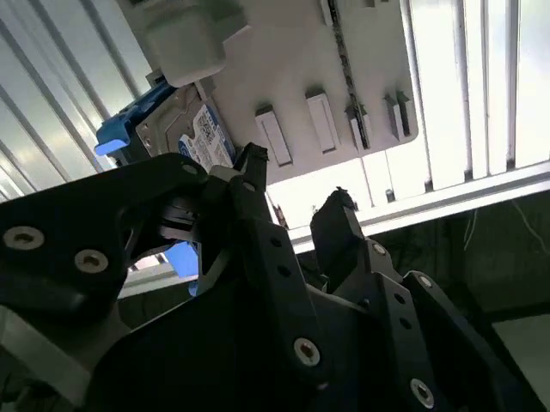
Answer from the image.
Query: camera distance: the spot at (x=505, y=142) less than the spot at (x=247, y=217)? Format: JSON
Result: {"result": false}
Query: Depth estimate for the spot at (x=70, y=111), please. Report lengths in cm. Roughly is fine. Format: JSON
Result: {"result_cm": 32}
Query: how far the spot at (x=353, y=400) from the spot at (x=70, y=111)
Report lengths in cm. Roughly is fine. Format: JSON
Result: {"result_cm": 35}
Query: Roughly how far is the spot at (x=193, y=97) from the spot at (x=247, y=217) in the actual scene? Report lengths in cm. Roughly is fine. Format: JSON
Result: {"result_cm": 19}
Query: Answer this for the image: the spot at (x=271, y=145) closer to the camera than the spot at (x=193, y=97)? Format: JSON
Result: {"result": false}
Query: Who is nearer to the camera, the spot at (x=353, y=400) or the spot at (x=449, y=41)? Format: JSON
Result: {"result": "spot at (x=353, y=400)"}
